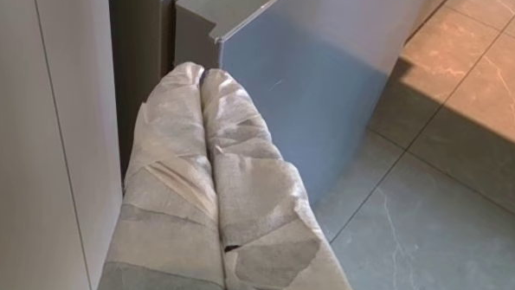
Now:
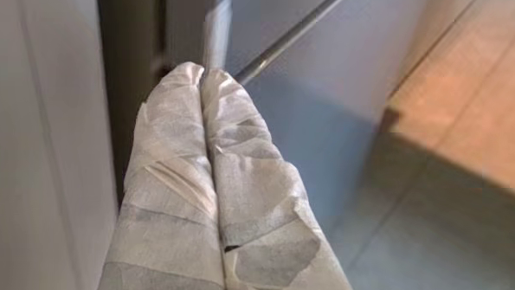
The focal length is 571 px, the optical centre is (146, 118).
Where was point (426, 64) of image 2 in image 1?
[440, 15]
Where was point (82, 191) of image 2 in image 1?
[85, 125]
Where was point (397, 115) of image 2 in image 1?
[408, 66]
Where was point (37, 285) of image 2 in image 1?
[37, 221]
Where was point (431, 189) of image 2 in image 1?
[438, 141]
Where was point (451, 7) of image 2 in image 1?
out of view
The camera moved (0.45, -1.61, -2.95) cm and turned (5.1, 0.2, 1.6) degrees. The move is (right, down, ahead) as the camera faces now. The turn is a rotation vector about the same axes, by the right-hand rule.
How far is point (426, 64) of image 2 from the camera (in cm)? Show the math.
Match in image 1: (440, 15)
Lens distortion: small
Without the rotation = (440, 15) rotated by (-5.1, -0.2, -1.6) degrees = (432, 59)
Disparity in x = 432 − 426 = 6 px, too small to triangulate
Depth ≈ 172.4 cm
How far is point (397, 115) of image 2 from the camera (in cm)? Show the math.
Match in image 1: (408, 66)
Lens distortion: small
Without the rotation = (408, 66) rotated by (-5.1, -0.2, -1.6) degrees = (404, 110)
Disparity in x = 404 − 397 = 7 px, too small to triangulate
Depth ≈ 157.2 cm
